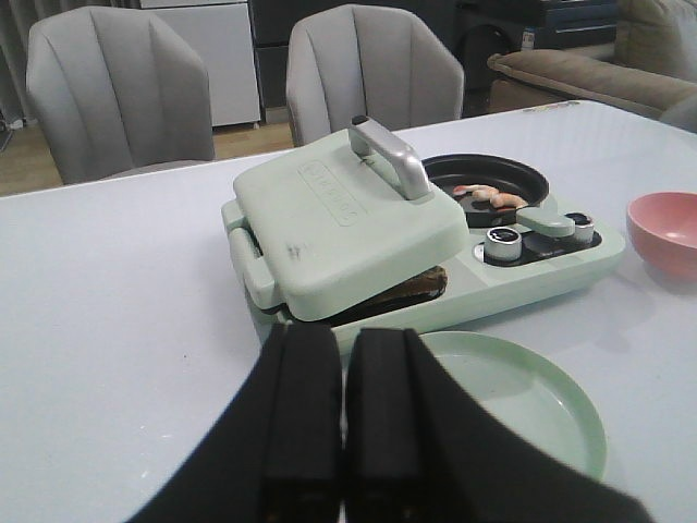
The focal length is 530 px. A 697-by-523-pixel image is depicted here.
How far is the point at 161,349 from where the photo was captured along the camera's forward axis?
0.50 meters

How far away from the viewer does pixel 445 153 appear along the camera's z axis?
90.7cm

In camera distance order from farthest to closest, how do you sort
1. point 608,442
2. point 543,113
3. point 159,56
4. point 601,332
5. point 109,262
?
point 159,56
point 543,113
point 109,262
point 601,332
point 608,442

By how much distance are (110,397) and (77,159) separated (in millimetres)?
1256

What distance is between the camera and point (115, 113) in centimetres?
161.0

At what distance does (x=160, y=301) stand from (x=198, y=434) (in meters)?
0.19

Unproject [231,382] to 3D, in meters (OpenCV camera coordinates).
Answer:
(-0.101, 0.124, 0.457)

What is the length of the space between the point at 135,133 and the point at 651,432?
1.60 meters

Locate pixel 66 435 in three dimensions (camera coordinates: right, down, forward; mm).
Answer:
(-218, 153, 415)

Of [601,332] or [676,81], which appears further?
[676,81]

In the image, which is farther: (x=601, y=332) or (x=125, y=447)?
(x=601, y=332)

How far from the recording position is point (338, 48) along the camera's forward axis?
4.585 feet

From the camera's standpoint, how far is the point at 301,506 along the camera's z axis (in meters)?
0.07

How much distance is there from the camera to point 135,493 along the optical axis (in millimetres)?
371

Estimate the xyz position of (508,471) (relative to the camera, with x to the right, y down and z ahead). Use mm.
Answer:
(20, 29, 67)

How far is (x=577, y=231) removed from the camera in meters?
0.52

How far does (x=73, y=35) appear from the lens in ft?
4.94

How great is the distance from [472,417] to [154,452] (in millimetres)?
383

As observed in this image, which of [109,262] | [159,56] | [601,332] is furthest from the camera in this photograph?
[159,56]

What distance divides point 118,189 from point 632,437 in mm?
734

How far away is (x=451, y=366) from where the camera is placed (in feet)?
1.49

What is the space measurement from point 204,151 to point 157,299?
1223mm

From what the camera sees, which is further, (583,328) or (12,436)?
(583,328)
